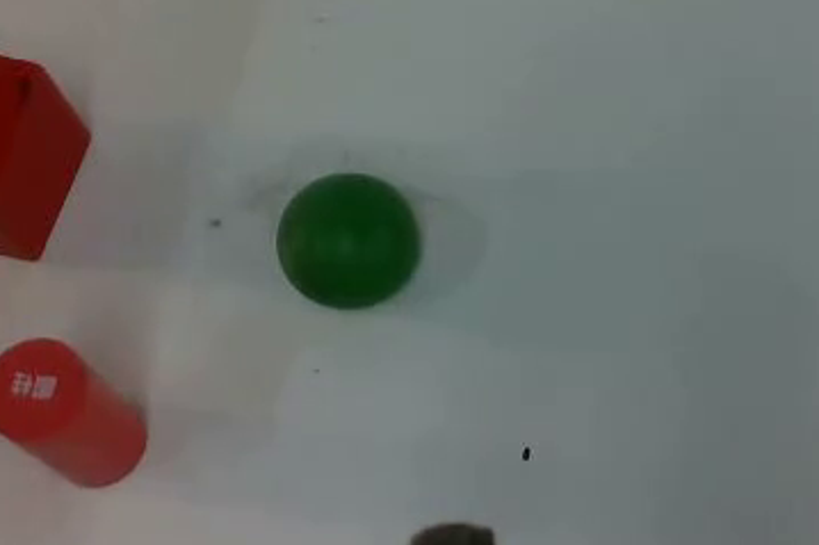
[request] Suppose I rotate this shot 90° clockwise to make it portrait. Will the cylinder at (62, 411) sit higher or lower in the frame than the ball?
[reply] Higher.
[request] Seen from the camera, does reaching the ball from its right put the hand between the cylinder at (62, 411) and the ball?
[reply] No.
